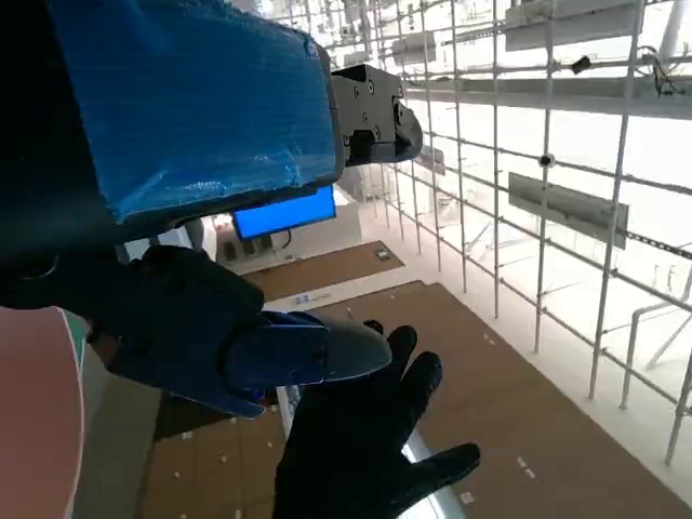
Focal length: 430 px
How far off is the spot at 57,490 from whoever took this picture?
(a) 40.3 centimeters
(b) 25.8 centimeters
b
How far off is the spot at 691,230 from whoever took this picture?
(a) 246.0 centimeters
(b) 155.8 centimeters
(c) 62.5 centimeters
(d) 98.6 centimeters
a
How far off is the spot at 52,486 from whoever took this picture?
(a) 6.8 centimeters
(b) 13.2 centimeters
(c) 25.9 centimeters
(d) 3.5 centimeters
c
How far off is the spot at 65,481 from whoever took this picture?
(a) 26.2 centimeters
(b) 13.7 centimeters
a
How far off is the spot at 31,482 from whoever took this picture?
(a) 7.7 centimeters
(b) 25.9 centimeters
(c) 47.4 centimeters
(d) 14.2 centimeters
b
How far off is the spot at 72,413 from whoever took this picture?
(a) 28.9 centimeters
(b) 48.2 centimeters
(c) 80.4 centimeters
a
